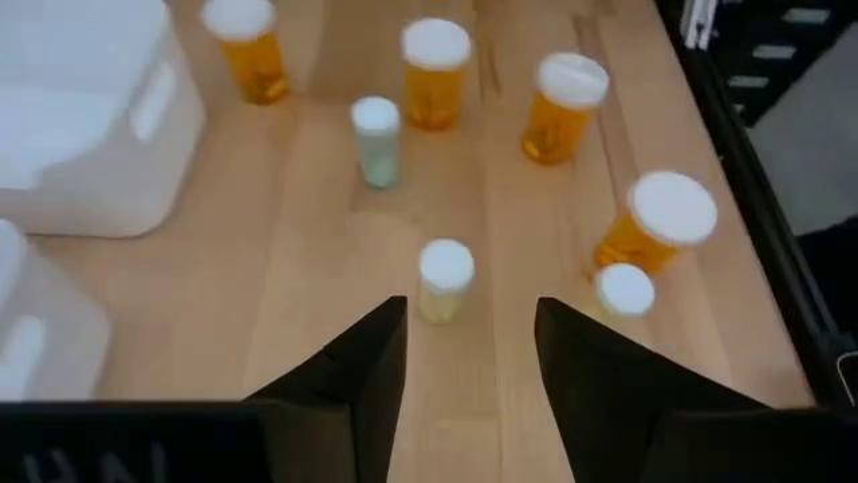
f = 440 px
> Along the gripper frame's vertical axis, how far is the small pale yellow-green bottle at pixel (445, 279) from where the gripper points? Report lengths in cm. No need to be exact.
3 cm down.
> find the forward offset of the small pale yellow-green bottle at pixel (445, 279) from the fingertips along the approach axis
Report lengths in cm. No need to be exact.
9 cm.
